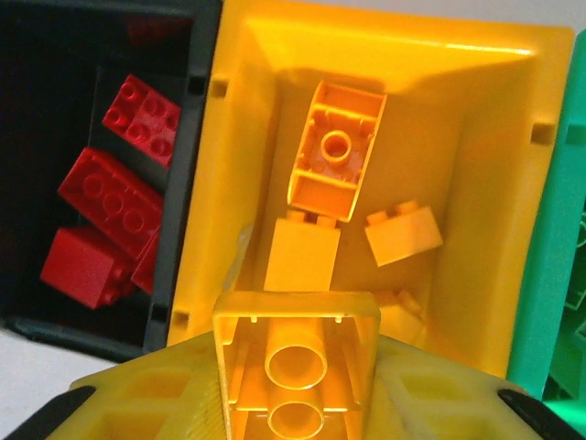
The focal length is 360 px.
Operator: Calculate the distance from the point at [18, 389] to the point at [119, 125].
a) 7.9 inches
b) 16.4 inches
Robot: a) 7.9 inches
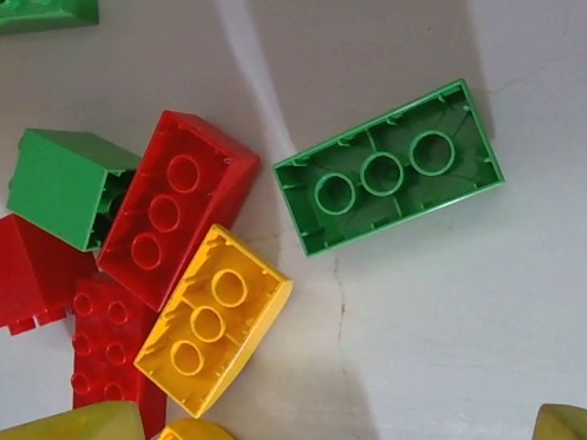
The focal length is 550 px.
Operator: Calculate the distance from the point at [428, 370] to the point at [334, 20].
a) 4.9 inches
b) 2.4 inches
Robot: a) 4.9 inches
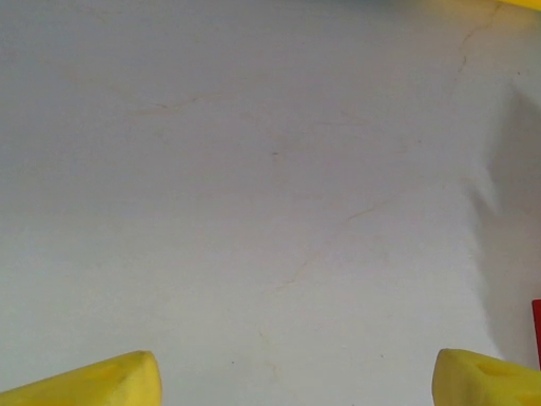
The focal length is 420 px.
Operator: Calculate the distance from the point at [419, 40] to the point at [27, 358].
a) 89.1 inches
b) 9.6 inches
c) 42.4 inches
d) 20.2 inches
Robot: b) 9.6 inches
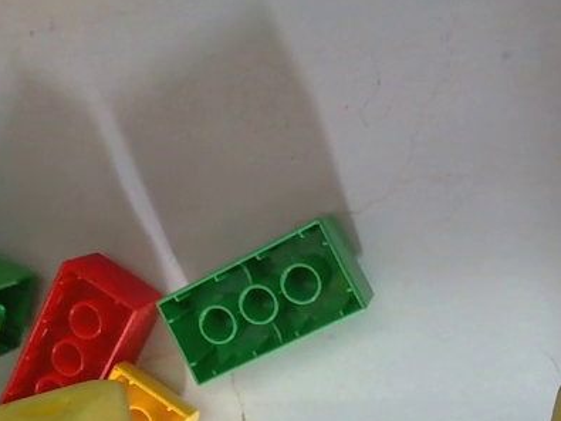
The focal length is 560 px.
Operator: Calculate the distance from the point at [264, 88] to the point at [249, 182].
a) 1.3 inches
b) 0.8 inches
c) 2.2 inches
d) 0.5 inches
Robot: a) 1.3 inches
